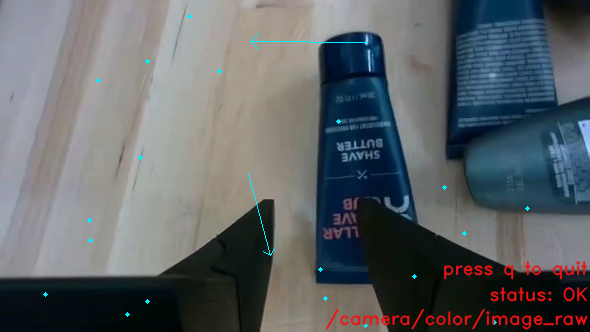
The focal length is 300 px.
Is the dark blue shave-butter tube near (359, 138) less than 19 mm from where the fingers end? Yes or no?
no

